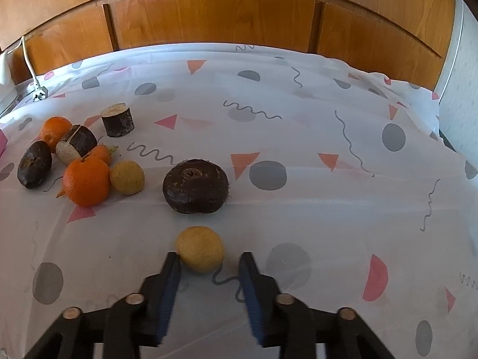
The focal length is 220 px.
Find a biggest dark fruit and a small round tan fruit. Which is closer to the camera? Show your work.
Biggest dark fruit: at (197, 185), depth ~ 13.5 cm
Small round tan fruit: at (199, 246), depth ~ 11.3 cm
Comparison: 11.3 < 13.5
Closer to the camera: small round tan fruit
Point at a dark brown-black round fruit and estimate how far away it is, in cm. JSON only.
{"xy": [34, 167], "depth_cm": 15.0}
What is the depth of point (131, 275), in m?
0.121
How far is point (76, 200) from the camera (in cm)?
13.8
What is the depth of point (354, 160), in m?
0.175
